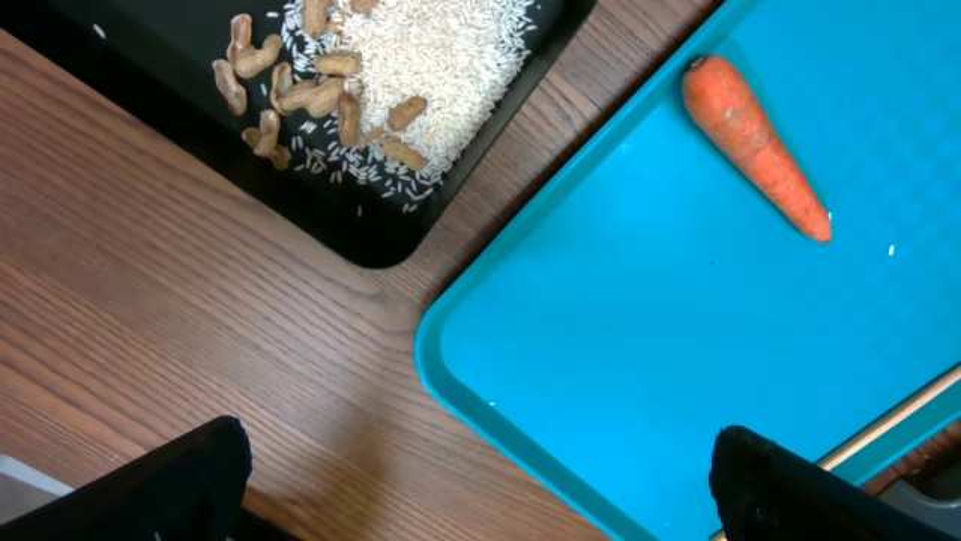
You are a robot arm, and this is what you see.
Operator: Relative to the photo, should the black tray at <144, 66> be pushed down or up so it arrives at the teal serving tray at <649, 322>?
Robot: down
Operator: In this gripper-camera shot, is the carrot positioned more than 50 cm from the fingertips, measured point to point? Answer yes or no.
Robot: No.
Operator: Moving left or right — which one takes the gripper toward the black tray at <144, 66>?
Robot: left
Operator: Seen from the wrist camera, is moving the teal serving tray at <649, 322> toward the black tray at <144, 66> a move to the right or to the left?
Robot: left
